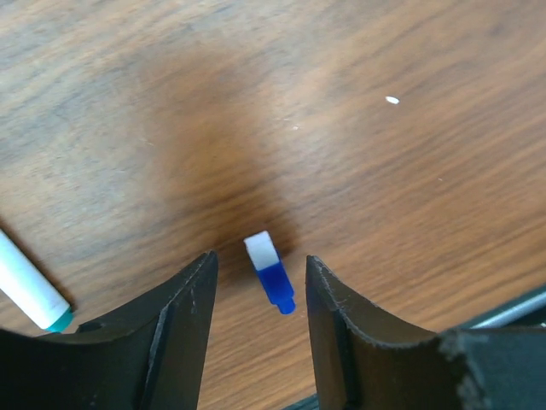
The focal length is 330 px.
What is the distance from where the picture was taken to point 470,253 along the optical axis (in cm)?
19.3

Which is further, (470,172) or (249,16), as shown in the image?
(470,172)

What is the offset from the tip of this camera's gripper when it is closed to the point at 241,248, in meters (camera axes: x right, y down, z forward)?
(-0.010, -0.005, 0.011)

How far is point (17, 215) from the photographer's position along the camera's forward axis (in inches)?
5.17

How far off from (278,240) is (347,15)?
3.93 inches

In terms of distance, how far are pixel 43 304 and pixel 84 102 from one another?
88mm

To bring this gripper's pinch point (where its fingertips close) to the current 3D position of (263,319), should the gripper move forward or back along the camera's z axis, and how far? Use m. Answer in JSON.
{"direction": "forward", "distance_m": 0.033}

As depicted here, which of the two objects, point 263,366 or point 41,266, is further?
point 263,366

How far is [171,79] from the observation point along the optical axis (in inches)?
4.84

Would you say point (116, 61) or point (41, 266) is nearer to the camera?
point (116, 61)

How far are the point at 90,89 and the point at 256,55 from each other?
0.062 metres

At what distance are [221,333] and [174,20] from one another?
0.485 ft

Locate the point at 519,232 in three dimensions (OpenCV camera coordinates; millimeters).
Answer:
(143, 15, 195)

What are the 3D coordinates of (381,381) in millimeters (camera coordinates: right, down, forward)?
(16, 27, 51)

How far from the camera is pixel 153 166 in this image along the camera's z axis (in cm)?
13.5

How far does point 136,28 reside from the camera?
114 mm

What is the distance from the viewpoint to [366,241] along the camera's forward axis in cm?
17.3

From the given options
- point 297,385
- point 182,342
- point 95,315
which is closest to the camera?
point 182,342

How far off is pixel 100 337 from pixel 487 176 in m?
0.185

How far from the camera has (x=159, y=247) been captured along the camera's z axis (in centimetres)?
15.0

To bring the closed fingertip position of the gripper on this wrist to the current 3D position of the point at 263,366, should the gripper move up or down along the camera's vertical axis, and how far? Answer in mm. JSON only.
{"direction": "down", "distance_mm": 70}

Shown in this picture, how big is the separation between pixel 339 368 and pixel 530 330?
1.82 inches

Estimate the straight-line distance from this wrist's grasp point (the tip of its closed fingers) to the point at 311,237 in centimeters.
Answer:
3.1

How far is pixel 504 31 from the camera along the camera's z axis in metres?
0.142

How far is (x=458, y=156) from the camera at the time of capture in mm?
164

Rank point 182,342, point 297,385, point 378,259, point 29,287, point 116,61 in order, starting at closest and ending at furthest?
1. point 182,342
2. point 116,61
3. point 29,287
4. point 378,259
5. point 297,385

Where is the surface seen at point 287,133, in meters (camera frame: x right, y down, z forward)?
(0.004, -0.031, 0.141)
